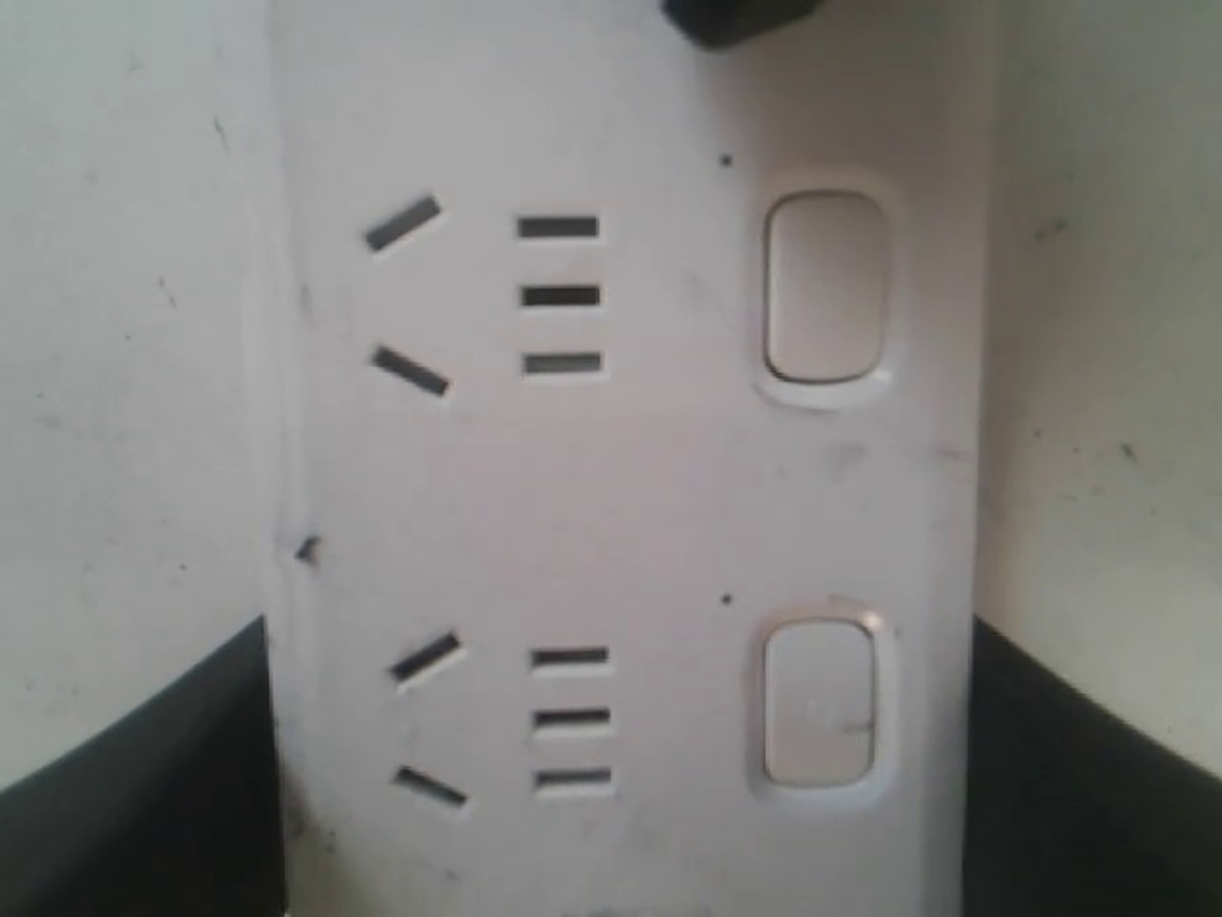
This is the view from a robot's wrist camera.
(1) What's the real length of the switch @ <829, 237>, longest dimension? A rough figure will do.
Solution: 16 millimetres
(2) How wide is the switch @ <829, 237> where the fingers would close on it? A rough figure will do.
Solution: 11 millimetres
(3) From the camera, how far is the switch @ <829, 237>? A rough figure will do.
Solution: 80 millimetres
